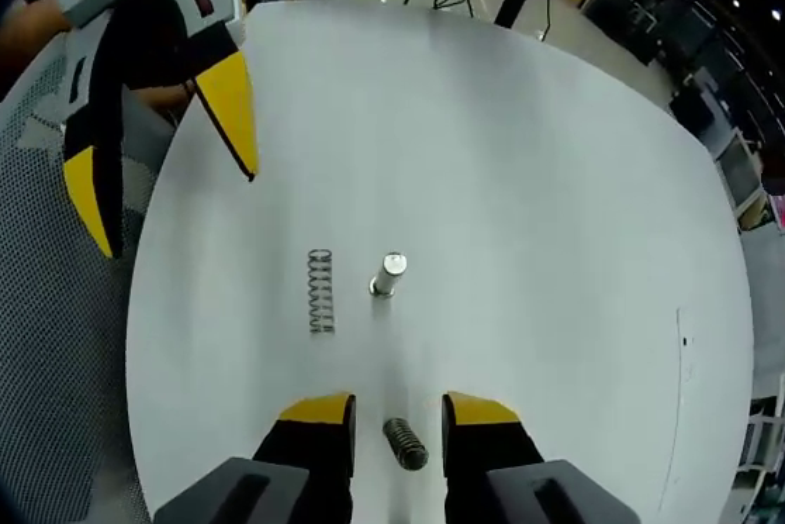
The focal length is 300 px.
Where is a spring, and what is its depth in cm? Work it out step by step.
Position in the image: (322, 321)
Edges: (321, 250), (321, 333)
Span in pixels = 333 − 250 = 83 px
Physical span ≈ 5.4 cm
Distance = focal length × physical span ÷ span in pixels = 300 × 5.4 ÷ 83 = 19.5 cm
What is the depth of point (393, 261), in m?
0.140
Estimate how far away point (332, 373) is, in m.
0.175
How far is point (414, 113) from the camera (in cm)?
24.2
